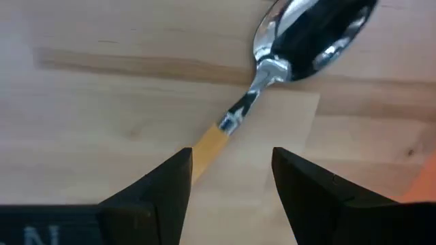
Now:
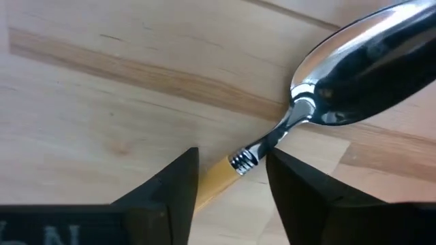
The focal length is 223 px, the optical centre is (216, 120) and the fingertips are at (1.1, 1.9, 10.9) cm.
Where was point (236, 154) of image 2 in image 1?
[222, 118]
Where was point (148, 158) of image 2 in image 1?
[155, 136]
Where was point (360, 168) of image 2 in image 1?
[337, 116]
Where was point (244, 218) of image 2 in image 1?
[243, 178]
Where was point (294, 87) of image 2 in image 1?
[256, 54]
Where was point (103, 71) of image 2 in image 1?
[108, 69]
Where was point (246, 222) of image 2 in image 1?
[246, 182]
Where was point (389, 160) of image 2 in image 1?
[359, 104]
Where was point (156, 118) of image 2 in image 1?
[155, 101]
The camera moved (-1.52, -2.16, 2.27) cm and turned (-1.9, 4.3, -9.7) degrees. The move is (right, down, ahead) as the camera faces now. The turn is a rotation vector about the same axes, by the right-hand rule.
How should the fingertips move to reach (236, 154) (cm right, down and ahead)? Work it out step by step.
In image 1: (222, 118)
Lens distortion: small
With the camera's turn undone = (222, 118) rotated by (1.9, -4.3, 9.7) degrees = (206, 110)
Shift in y = 110 - 154 = -44 px
Pixels from centre = 110 - 120 = -10 px
Depth = (focal length · move down - pixels from centre · move ahead) / shift = (223 · (-2.16) - (-10) · 2.27) / (-44) = (-481.68 - (-22.7)) / (-44) = -458.98 / (-44) = 10.4 cm
Right of the camera = (x - centre x) · depth / focal length = (236 - 216) · 10.4 / 223 = 0.9 cm
Down from the camera = (y - centre y) · depth / focal length = (154 - 120) · 10.4 / 223 = 1.6 cm
From the fingertips = (right, down, depth) - fingertips = (0.9, 1.6, 10.4) - (1.1, 1.9, 10.9) = (-0.2, -0.3, -0.5) cm
Between the fingers? yes
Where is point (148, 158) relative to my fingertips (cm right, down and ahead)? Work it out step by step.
In image 1: (155, 136)
Lens distortion: small
With the camera's turn undone = (155, 136) rotated by (1.9, -4.3, 9.7) degrees = (135, 117)
Shift in y = 117 - 158 = -41 px
Pixels from centre = 117 - 120 = -3 px
Depth = (focal length · move down - pixels from centre · move ahead) / shift = (223 · (-2.16) - (-3) · 2.27) / (-41) = (-481.68 - (-6.81)) / (-41) = -474.87 / (-41) = 11.6 cm
Right of the camera = (x - centre x) · depth / focal length = (148 - 216) · 11.6 / 223 = -3.5 cm
Down from the camera = (y - centre y) · depth / focal length = (158 - 120) · 11.6 / 223 = 2.0 cm
From the fingertips = (right, down, depth) - fingertips = (-3.5, 2.0, 11.6) - (1.1, 1.9, 10.9) = (-4.6, 0.1, 0.7) cm
Between the fingers? maybe
